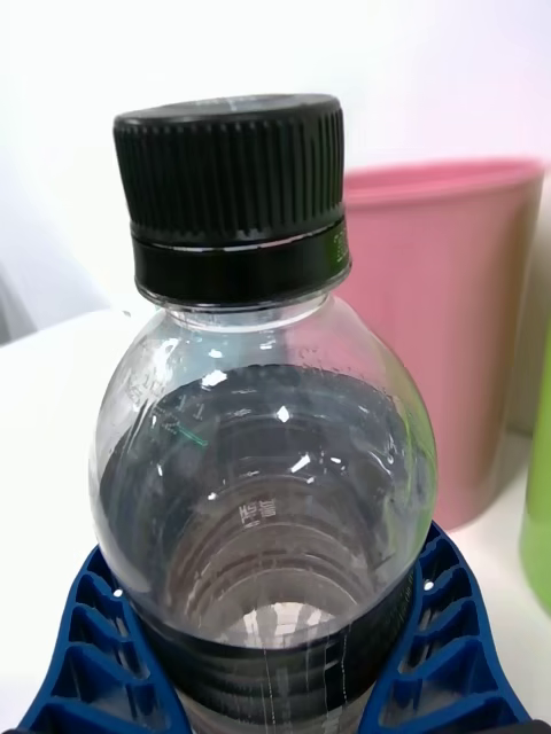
1. Tell me: the spot at pixel (371, 221) or the spot at pixel (238, 26), which is nearer the camera?
The spot at pixel (371, 221)
2. Is the spot at pixel (510, 504) out past 25 cm from the camera?
Yep
3. Would you say the spot at pixel (272, 53) is behind the spot at pixel (85, 185), depth-wise, from the camera's view?
Nope
4. the spot at pixel (281, 12) further than 80 cm from cam
Nope
5. Tell me the distance from the viewpoint to the spot at pixel (108, 218). Give it in centimeters.
71.8 cm
6. Kindly provide the distance between the spot at pixel (85, 185) and the spot at pixel (371, 221). Give it in centimeters.
66.4 cm
